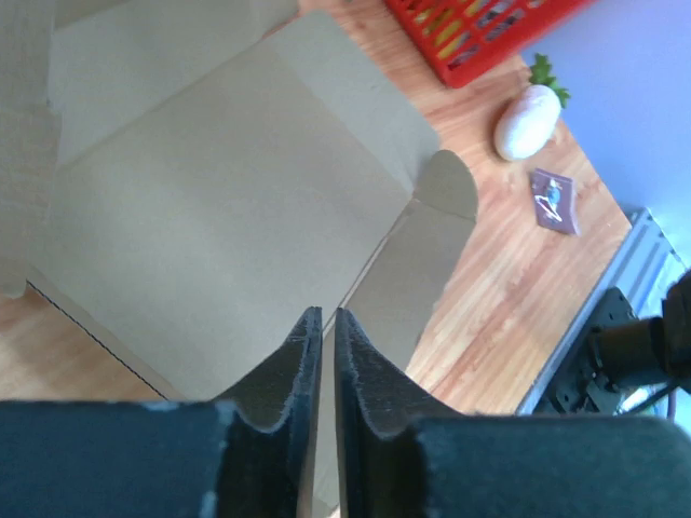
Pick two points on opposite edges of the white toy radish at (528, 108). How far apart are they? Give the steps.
Actual span ≈ 5.1 cm
Opposite edges: (513, 100), (554, 123)
Span in the image = √((554 − 513)² + (123 − 100)²) = 47 px
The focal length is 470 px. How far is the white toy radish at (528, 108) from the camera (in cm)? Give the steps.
Distance = focal length × actual span / span in the image = 470 × 5.1 / 47 = 51.0 cm
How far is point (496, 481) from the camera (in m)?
0.030
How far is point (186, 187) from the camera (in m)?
0.301
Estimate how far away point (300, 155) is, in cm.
36.1
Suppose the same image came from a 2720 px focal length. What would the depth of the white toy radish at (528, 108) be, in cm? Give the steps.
Distance = focal length × actual span / span in the image = 2720 × 5.1 / 47 = 295.1 cm
